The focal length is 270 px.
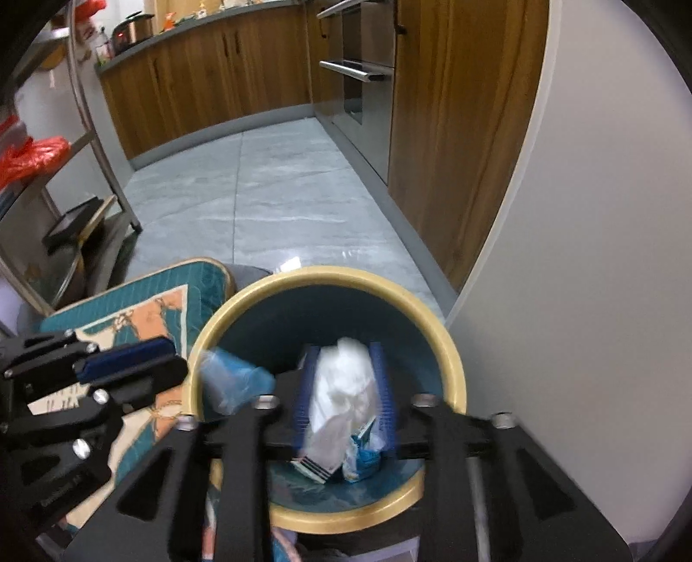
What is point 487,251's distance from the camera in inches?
7.97

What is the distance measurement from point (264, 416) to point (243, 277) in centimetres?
34.8

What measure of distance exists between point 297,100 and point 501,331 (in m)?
1.576

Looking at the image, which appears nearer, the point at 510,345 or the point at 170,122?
the point at 510,345

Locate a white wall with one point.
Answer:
[584, 259]

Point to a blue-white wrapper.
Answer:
(363, 458)

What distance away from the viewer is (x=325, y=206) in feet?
2.566

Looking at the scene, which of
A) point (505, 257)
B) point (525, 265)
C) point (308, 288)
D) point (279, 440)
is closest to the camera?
point (279, 440)

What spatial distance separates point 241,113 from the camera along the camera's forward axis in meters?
1.196

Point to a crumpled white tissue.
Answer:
(341, 380)

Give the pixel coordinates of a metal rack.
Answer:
(86, 142)

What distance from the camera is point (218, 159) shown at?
42.52 inches

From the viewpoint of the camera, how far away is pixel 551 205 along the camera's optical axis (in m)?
0.122

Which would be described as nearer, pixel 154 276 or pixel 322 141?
pixel 154 276

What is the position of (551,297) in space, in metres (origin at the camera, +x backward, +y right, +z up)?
(-0.139, 0.137, -0.008)

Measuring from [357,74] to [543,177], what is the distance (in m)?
0.563

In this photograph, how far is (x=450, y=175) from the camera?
37.9 cm

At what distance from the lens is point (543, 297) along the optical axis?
148 millimetres

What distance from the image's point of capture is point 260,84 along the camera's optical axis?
43.21 inches

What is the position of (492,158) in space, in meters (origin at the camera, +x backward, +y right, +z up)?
(-0.275, 0.187, 0.164)

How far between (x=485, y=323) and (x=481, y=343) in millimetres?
25

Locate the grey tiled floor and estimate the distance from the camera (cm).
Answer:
(268,207), 79.6 cm
